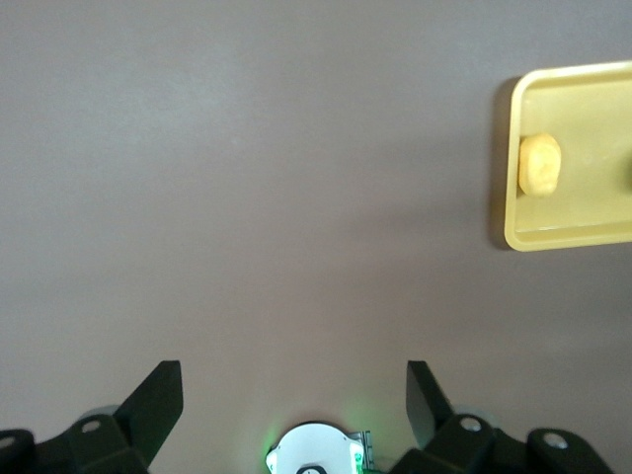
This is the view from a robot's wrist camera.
Question: Order the surface at [606, 428] and the surface at [496, 209] by distance to the camera: which is closest? Answer in a sentence.
Answer: The surface at [496, 209] is in front.

Question: Could you tell me how far apart the surface at [601, 153] and the surface at [463, 44] really are, in m? Tell me briefly.
Answer: Close to 0.270 m.

Question: What distance is the surface at [601, 153] from the camera at, in m? Answer in a sentence.
Answer: That's 0.572 m.

Question: What's the distance to the surface at [428, 248] from the camera position, in m? Tell me briefly.
Answer: 0.606 m or so.

Question: How far is the surface at [606, 428] located from the surface at [457, 274], in m? Tell me briefly.
Answer: Best guess: 0.425 m.

Question: How much distance separates the camera from the surface at [230, 251], in m? Answer in a sentence.
Answer: It's about 0.602 m away.

Question: Distance from camera: which is greater, the surface at [457, 274] or the surface at [463, 44]? Tell me briefly.
Answer: Probably the surface at [457, 274].

